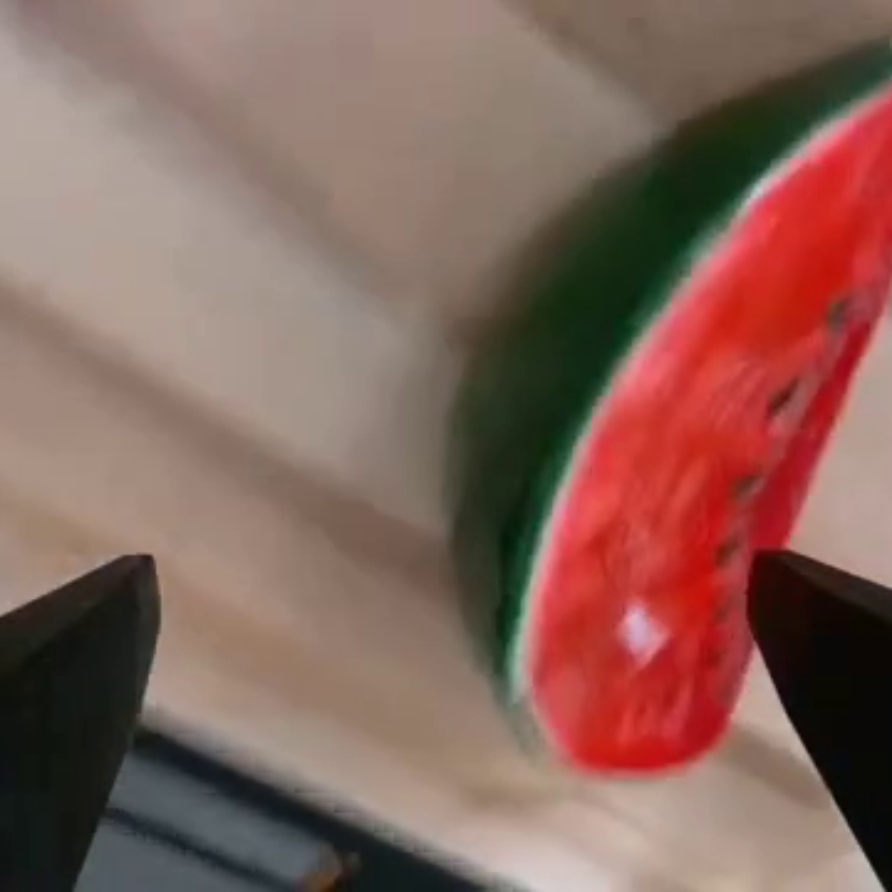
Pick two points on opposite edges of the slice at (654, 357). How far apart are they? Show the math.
Actual size: about 6.2 cm
Endpoints: (509, 299), (831, 428)
Size in pixels = sqrt((831 - 509)^2 + (428 - 299)^2) = 347 px
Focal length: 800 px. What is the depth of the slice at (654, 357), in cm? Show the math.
Distance = focal length * actual size / size in pixels = 800 * 6.2 / 347 = 14.3 cm
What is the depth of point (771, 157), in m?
0.118
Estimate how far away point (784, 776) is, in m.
0.207
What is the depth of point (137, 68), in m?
0.124
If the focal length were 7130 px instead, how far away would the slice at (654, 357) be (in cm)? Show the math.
Distance = focal length * actual size / size in pixels = 7130 * 6.2 / 347 = 127.4 cm
